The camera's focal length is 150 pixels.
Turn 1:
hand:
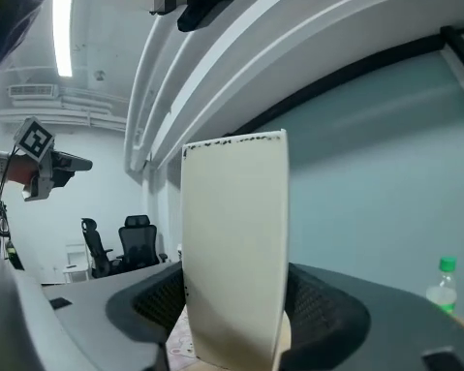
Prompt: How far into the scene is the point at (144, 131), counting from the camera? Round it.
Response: 234 cm.

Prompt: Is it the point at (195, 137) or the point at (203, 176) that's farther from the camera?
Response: The point at (195, 137).

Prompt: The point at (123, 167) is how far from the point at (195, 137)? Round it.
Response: 175 cm.

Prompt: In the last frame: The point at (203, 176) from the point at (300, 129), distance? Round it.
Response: 95 cm.

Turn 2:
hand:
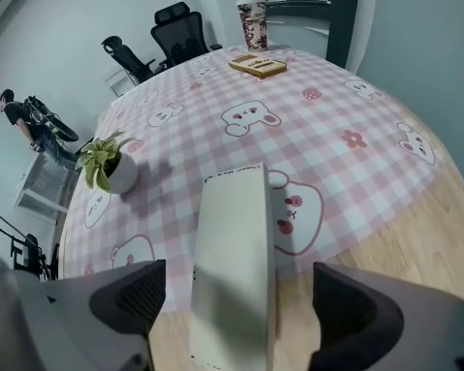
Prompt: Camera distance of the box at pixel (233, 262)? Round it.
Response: 9 cm.

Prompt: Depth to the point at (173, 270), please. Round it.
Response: 13 cm.

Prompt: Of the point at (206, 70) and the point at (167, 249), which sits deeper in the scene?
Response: The point at (206, 70).

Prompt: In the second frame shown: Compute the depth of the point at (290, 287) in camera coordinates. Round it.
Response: 10 cm.

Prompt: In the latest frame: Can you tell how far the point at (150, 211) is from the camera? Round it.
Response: 17 cm.

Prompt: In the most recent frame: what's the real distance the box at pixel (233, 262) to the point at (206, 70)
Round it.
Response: 49 cm.

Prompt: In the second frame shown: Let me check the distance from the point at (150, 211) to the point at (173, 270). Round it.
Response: 8 cm.

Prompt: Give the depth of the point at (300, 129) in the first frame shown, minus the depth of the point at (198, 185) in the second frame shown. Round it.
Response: 67 cm.

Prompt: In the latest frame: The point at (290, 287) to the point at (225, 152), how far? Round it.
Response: 16 cm.

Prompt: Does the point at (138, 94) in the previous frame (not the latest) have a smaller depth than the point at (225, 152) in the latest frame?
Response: No.

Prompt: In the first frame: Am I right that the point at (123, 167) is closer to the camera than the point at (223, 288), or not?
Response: No.

